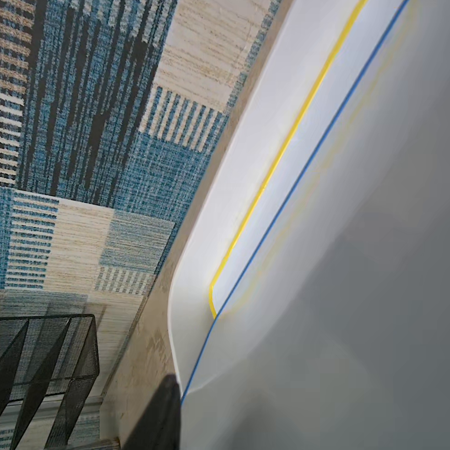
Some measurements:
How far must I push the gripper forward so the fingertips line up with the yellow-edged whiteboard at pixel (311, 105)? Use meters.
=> 0.211 m
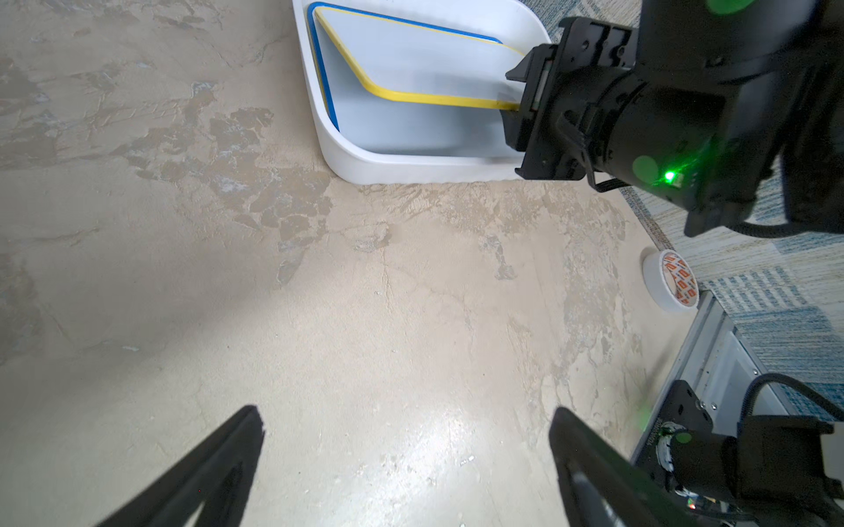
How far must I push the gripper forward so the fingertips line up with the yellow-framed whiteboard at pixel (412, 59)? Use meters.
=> 0.339 m
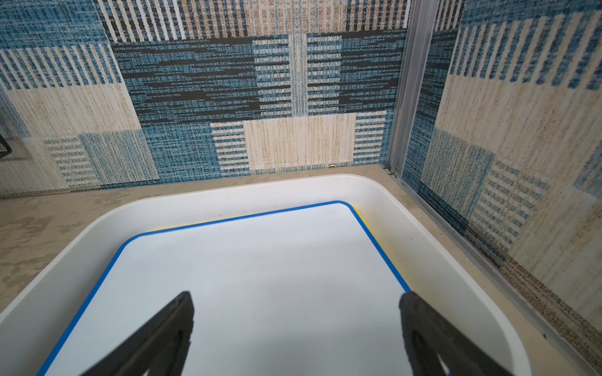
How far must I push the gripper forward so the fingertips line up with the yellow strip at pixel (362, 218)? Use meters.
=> 0.198 m
